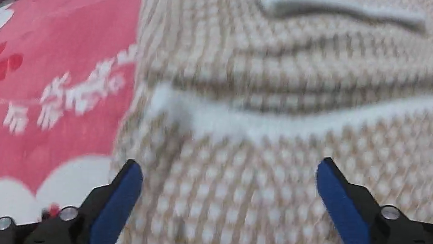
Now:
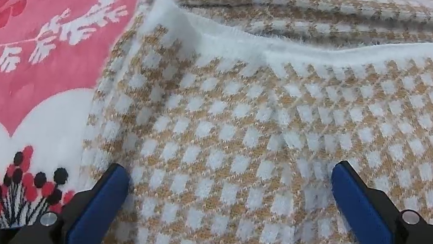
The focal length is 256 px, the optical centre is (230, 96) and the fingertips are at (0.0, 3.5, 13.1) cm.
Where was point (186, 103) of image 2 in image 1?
[188, 170]
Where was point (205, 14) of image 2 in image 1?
[196, 95]
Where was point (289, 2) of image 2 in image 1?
[264, 83]
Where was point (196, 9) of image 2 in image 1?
[188, 90]
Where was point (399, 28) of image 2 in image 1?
[357, 93]
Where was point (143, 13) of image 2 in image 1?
[144, 94]
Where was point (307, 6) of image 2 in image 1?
[279, 85]
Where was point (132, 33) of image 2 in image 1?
[138, 114]
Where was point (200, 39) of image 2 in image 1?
[194, 119]
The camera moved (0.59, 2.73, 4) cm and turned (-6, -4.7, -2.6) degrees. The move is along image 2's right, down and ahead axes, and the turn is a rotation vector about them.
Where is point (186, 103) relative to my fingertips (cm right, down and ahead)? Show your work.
Match in image 1: (188, 170)
Lens distortion: too large to triangulate
Estimated depth ≈ 12.6 cm
Right of the camera = (x − centre x) × depth / focal length = (186 − 230) × 12.6 / 256 = -2.2 cm
Down from the camera = (y − centre y) × depth / focal length = (103 − 96) × 12.6 / 256 = 0.3 cm
From the fingertips = (right, down, depth) − fingertips = (-2.2, 0.3, 12.6) − (0.0, 3.5, 13.1) = (-2.2, -3.2, -0.5) cm
Would the fingertips close on that exact spot? no
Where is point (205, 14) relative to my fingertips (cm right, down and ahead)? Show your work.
Match in image 1: (196, 95)
Lens distortion: small
Corrected for the turn = (196, 95) rotated by (6, 4.7, 2.6) degrees = (218, 67)
Shift in y = 67 − 14 = 53 px
Pixels from centre = 67 − 96 = -29 px
Depth = (focal length × move down − pixels from centre × move ahead) / shift = (256 × 2.73 − (-29) × 4) / 53 = (698.88 − (-116)) / 53 = 814.88 / 53 = 15.4 cm
Right of the camera ≈ -1.5 cm
Down from the camera ≈ -5.1 cm
From the fingertips = (right, down, depth) − fingertips = (-1.5, -5.1, 15.4) − (0.0, 3.5, 13.1) = (-1.5, -8.6, 2.3) cm
Would the fingertips close on that exact spot? no
